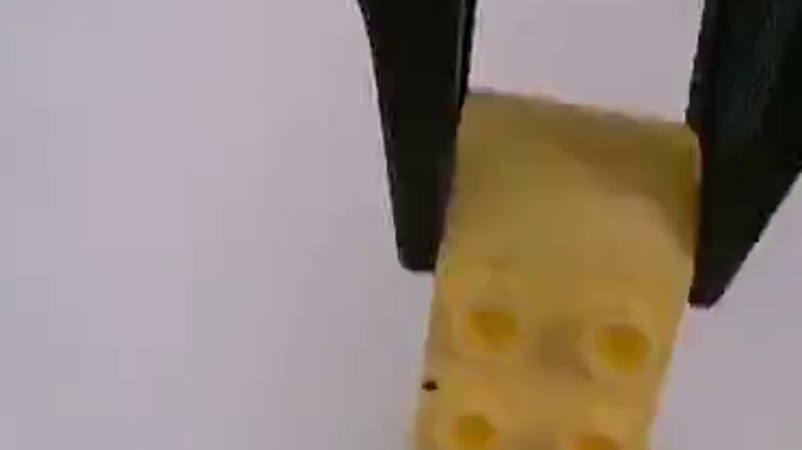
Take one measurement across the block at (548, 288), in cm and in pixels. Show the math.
Real size ≈ 2.9 cm
Endpoints: (438, 271), (683, 310)
Size in the image = √((683 - 438)² + (310 - 271)²) = 248 px
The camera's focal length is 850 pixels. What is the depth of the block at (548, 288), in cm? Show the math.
Distance = focal length × real size / size in the image = 850 × 2.9 / 248 = 9.9 cm
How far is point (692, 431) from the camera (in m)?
0.304
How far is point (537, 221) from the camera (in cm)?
10.0
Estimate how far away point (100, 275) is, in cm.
33.3
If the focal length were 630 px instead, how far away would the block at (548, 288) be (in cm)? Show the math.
Distance = focal length × real size / size in the image = 630 × 2.9 / 248 = 7.4 cm
